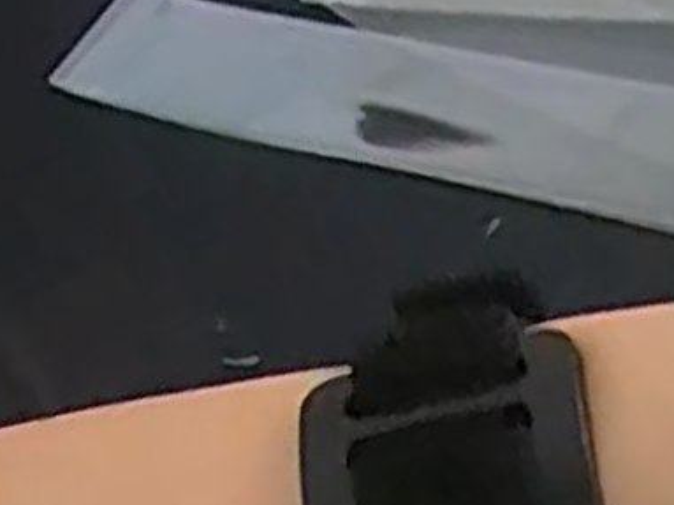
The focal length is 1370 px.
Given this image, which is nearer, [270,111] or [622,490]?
[622,490]

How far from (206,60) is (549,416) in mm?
174

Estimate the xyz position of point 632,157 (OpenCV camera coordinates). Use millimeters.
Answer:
(62, -20, 288)

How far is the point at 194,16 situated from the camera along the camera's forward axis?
1.047ft

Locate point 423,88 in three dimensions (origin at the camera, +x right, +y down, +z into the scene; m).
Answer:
(0.019, -0.036, 0.303)

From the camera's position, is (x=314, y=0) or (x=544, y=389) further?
(x=314, y=0)

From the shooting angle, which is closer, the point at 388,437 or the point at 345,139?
the point at 388,437

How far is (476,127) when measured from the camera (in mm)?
298

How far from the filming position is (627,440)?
0.16m

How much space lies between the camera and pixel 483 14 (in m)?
0.32

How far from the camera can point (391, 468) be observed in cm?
16.3

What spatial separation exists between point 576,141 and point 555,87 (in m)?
0.02

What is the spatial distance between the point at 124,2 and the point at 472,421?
0.20 meters

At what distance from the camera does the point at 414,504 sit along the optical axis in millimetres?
161

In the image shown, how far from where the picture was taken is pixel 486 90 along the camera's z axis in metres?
0.30

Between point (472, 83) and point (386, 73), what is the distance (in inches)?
0.76

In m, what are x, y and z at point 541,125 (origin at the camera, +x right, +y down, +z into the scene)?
(0.044, -0.027, 0.295)

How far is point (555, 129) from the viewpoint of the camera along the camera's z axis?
0.29 m

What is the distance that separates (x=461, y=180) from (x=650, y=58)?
2.28 inches

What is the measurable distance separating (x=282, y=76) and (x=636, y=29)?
8.4 centimetres

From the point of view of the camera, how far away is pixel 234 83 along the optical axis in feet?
1.01
